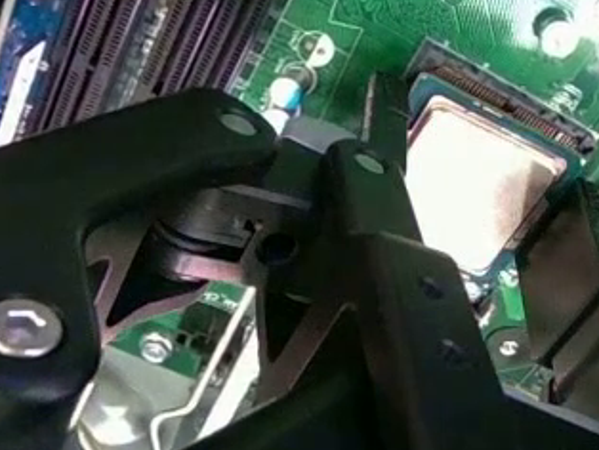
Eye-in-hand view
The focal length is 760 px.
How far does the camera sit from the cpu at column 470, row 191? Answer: roughly 14.7 centimeters
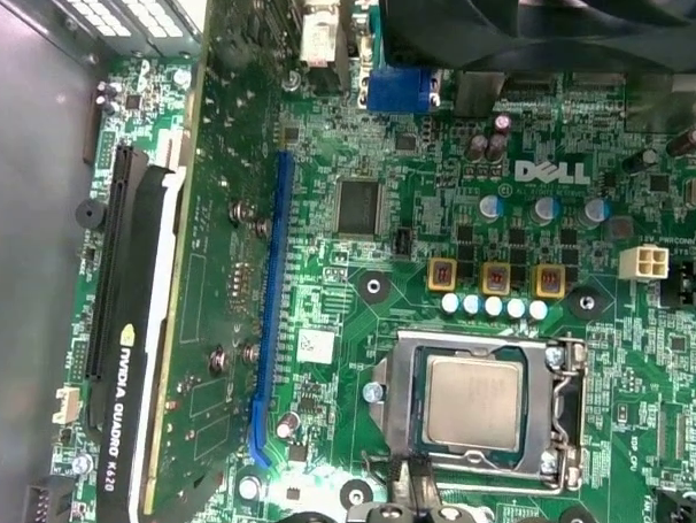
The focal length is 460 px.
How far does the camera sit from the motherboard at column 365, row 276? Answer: roughly 16.7 centimeters
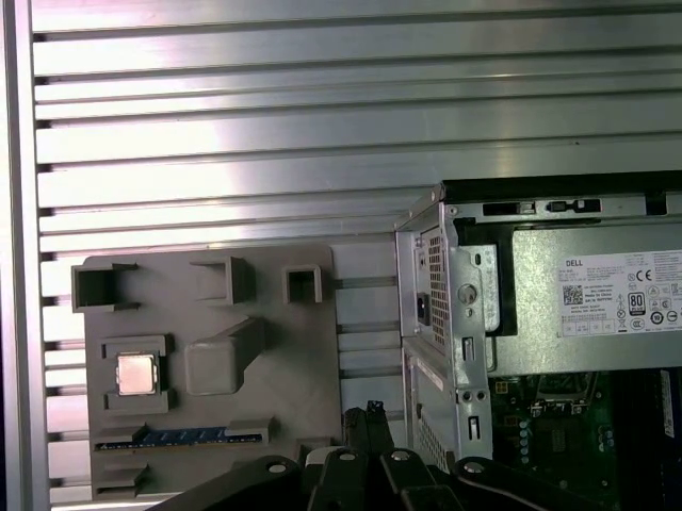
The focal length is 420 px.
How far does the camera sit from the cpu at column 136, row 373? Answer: roughly 35.3 centimeters
